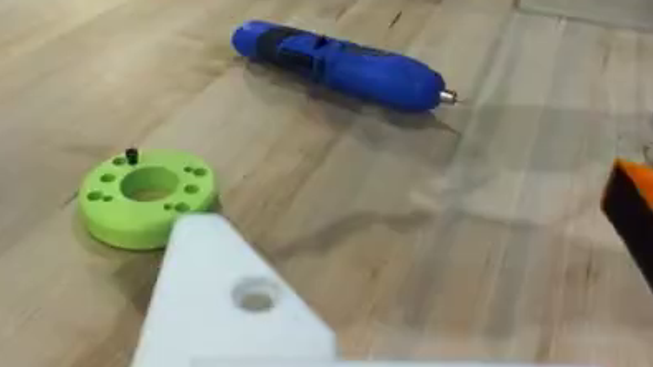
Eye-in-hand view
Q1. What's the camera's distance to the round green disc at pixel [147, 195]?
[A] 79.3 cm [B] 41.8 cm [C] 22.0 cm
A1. B

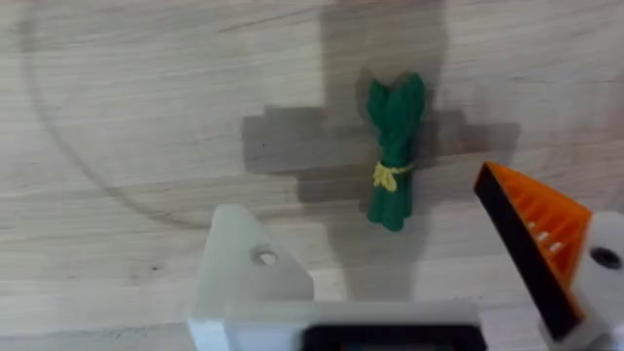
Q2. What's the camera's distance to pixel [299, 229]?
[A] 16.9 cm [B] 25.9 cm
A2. B

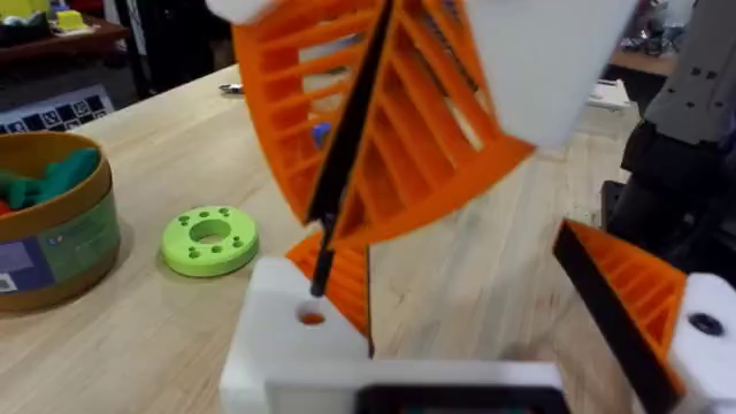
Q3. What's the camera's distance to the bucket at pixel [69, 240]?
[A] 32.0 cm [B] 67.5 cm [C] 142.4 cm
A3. A

